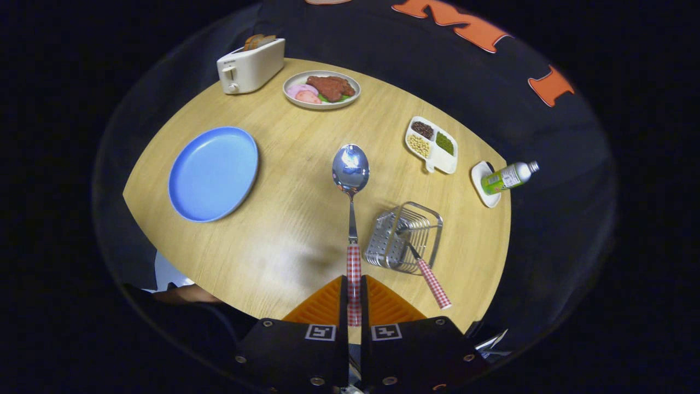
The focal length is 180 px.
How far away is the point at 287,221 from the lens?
28.3 centimetres

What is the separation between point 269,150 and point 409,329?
1.210 feet

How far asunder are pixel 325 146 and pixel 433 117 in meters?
0.362

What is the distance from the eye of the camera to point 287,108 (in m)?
0.354

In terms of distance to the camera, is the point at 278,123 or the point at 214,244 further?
the point at 278,123

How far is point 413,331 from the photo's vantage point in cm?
5.8

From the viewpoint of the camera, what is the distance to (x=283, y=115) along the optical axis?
1.134ft

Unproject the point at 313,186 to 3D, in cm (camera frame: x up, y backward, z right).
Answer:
(3.6, -31.0, -7.3)

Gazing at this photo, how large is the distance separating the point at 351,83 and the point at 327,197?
0.392 m

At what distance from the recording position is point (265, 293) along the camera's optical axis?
238 millimetres

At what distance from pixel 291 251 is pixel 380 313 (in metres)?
0.221

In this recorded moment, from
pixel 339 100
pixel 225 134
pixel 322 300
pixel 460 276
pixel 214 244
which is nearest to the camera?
pixel 322 300

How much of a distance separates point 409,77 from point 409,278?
0.688 meters

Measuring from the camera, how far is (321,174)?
32.1 centimetres

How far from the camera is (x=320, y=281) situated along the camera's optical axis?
265 millimetres

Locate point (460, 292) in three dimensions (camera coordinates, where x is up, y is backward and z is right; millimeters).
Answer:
(-237, -315, 248)

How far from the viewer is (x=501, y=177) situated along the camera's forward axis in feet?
1.077

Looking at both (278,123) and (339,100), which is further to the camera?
(339,100)

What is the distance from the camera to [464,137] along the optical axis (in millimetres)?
455

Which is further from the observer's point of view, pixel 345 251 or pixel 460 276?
pixel 460 276

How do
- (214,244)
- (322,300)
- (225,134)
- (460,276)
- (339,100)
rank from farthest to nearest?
(339,100) > (460,276) > (225,134) > (214,244) > (322,300)

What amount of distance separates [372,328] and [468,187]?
17.60 inches

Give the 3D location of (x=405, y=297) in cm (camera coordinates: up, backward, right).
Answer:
(-20.2, -28.7, 9.7)
